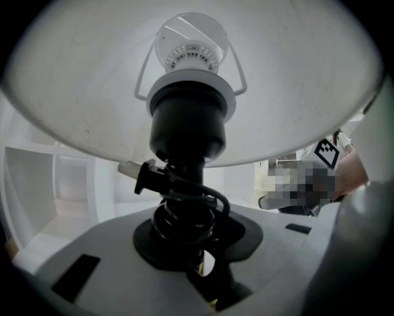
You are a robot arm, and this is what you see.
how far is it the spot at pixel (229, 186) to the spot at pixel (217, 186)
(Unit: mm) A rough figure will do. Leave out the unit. 96
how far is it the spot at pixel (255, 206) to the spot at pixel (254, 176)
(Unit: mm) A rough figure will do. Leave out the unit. 197
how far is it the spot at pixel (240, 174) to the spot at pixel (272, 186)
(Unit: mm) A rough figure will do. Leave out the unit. 703
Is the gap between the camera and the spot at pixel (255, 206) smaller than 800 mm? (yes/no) yes
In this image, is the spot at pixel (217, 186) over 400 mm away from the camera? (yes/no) yes
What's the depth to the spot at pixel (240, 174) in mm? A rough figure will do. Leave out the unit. 601
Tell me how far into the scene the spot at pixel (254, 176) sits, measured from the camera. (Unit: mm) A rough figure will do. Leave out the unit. 530
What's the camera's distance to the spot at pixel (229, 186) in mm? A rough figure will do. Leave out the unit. 656
